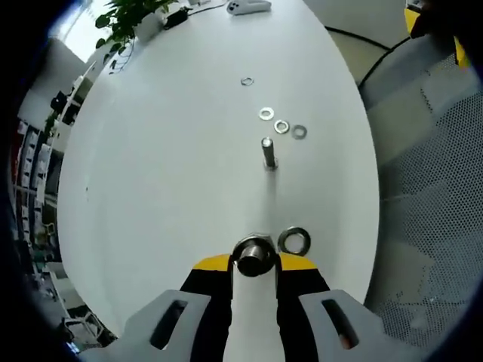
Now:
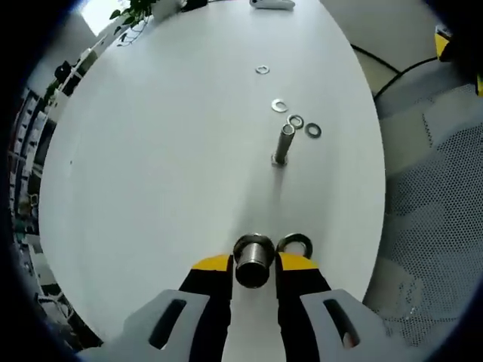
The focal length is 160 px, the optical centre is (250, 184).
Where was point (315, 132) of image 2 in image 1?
[301, 132]
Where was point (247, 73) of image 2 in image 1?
[233, 86]
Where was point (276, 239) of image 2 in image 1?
[276, 235]
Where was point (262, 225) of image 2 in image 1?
[261, 225]
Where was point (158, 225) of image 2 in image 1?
[172, 235]
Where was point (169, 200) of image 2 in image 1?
[180, 212]
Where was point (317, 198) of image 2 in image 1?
[309, 195]
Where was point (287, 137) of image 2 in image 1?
[267, 148]
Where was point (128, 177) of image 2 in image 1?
[141, 196]
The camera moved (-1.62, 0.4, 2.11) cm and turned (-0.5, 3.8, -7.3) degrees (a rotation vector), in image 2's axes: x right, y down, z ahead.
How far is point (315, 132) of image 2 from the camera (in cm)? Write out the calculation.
Match in image 1: (301, 132)
Lens distortion: too large to triangulate
Depth by eye ≈ 17.0 cm
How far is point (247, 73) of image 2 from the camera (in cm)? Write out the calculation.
Match in image 1: (233, 86)
Lens distortion: too large to triangulate
Depth by eye ≈ 19.4 cm
